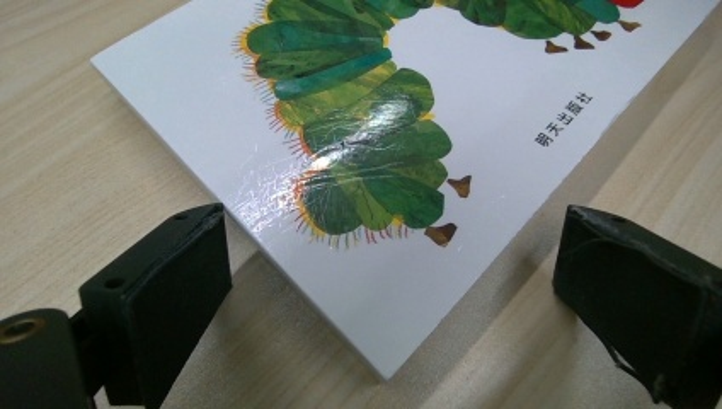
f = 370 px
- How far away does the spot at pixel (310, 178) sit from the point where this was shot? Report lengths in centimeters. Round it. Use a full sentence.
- The estimated depth of the spot at pixel (310, 178) from the camera is 9 centimeters.
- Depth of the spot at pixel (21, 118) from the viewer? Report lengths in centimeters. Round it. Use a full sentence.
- The camera is separated from the spot at pixel (21, 118) by 13 centimeters.
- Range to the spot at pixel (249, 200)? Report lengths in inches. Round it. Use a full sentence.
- The camera is separated from the spot at pixel (249, 200) by 3 inches.
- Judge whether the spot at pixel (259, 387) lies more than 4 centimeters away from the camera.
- yep
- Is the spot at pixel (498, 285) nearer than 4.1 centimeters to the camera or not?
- nope
